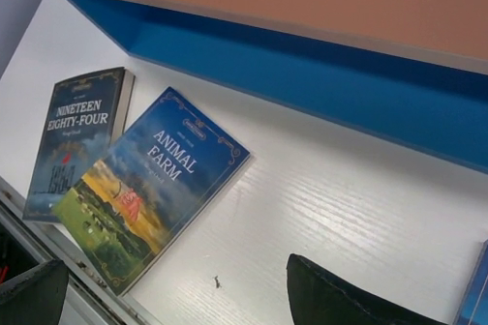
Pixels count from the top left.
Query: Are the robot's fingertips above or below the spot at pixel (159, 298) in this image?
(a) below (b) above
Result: b
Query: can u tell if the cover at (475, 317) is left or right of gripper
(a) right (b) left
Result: a
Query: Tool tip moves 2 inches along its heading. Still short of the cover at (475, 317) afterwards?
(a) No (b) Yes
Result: a
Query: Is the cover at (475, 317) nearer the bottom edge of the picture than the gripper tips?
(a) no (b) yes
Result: b
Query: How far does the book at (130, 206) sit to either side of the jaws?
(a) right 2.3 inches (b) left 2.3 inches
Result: b
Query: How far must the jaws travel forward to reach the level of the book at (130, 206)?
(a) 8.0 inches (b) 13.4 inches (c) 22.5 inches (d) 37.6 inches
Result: a
